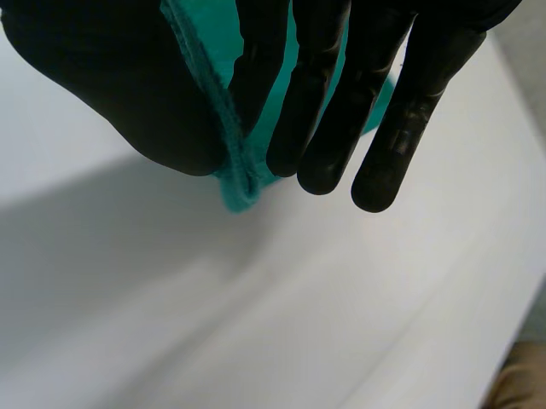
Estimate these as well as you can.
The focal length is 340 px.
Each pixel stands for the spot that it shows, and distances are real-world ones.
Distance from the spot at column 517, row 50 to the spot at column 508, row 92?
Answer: 2.9 inches
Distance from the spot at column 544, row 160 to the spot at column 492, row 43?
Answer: 9.4 inches
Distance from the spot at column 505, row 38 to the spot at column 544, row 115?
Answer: 6.2 inches
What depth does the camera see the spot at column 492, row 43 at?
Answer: 24.4 inches
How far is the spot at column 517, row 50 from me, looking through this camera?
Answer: 23.7 inches
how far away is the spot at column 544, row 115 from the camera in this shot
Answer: 24.0 inches
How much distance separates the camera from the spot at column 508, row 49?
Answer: 24.1 inches
